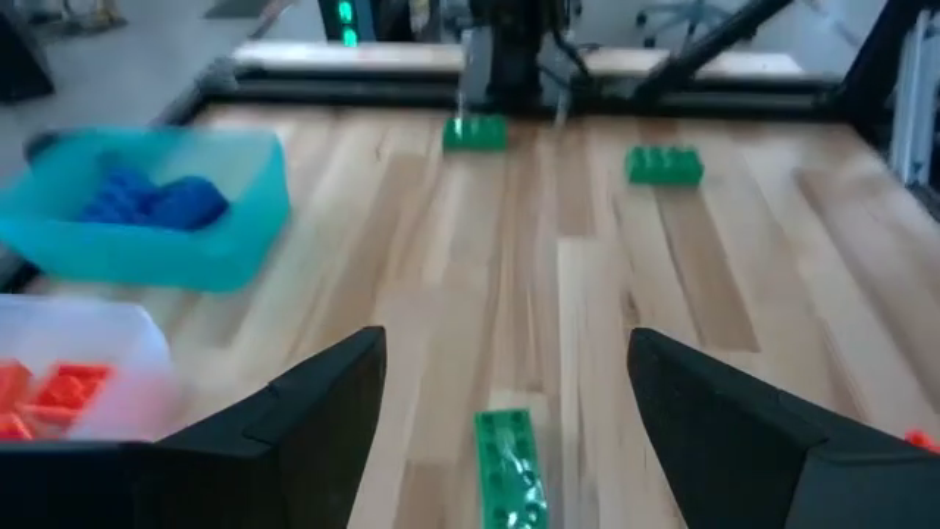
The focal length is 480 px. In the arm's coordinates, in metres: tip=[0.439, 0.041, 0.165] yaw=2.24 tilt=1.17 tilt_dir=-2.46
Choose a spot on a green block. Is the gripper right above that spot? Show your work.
Green block: pixel (507, 457)
Going straight down, the gripper lands: below the image
Offset right in the image ~ 0.001 m
Offset up in the image ~ 0.044 m
Image right, in the arm's axes = (cos(yaw), sin(yaw)) = (cos(2.24), sin(2.24)) = (-0.620, 0.784)
Image up, in the arm's axes = (-sin(yaw), cos(yaw)) = (-0.784, -0.620)
Move = offset right * image right + offset up * image up = 0.001 * (-0.620, 0.784) + 0.044 * (-0.784, -0.620) = (-0.035, -0.026) m
Target = tip + move = (0.439, 0.041) + (-0.035, -0.026) = (0.404, 0.015) m
Length of the move = sqrt((-0.035)**2 + (-0.026)**2) = 0.044 m
Lined up (within 0.02 m)? 0.044 >= 0.02, so no
